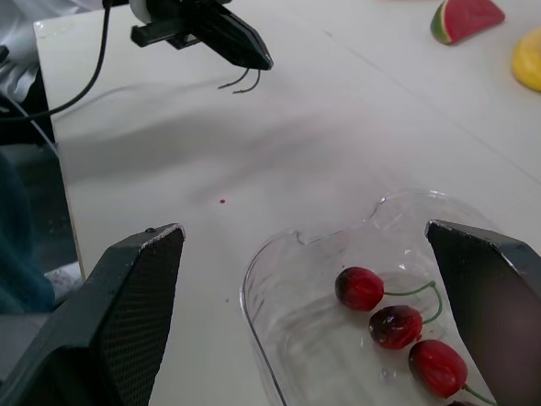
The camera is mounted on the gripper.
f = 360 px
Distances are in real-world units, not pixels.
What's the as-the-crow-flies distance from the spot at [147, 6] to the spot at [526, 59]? 17 inches
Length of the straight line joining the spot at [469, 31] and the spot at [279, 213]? 17 inches
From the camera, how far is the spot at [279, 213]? 12 inches
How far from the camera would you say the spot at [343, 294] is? 9 inches
